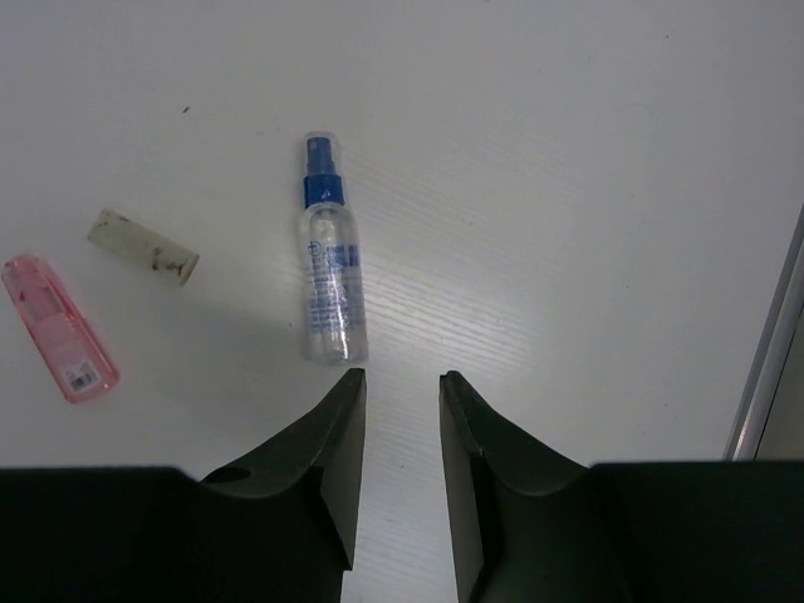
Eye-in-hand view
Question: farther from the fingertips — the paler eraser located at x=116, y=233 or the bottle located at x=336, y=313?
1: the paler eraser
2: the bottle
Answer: 1

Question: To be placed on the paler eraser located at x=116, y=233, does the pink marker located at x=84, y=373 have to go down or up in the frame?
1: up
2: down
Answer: 1

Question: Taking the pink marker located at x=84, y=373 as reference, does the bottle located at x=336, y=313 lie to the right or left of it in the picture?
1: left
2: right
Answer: 2

